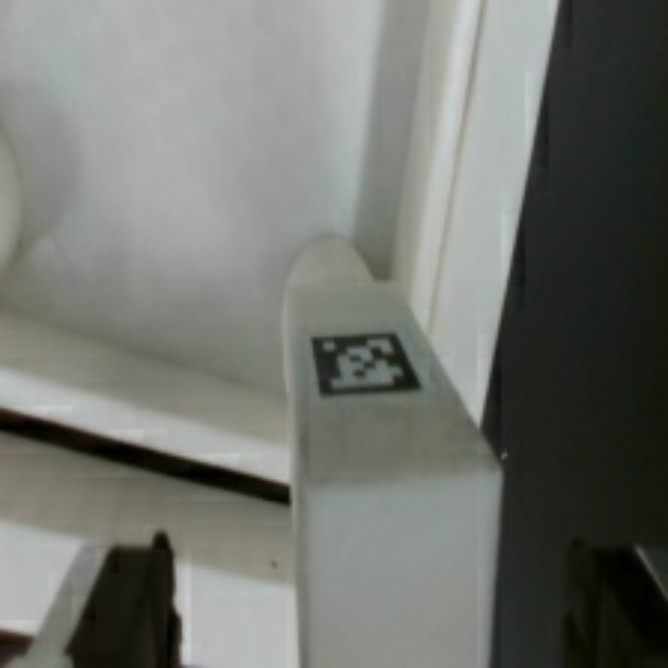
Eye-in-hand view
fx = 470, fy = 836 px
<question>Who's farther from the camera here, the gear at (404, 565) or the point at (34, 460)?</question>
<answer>No gear in view, so I can't say.</answer>
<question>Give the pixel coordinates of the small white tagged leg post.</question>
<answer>(374, 448)</answer>
